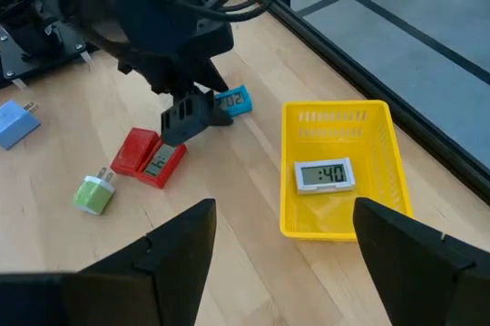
<question>To push the small green charger cube located at (93, 195) away from the pale blue block located at (11, 122), which side of the small green charger cube located at (93, 195) does my hand go on, right or left, from the camera's view?
[A] right
[B] left</question>
<answer>B</answer>
<question>If this photo were flipped horizontally, would the pale blue block located at (11, 122) appear on the left or right side of the gripper?
[A] left
[B] right</question>
<answer>B</answer>
<question>In a coordinate system for this image where y increases upward, would the digital display located at (329, 173) get a higher y value than the pale blue block located at (11, 122)?
[A] yes
[B] no</question>
<answer>B</answer>
<question>To move the small green charger cube located at (93, 195) farther from the frame's centre, would a left or right pan of the camera help?
[A] right
[B] left</question>
<answer>A</answer>
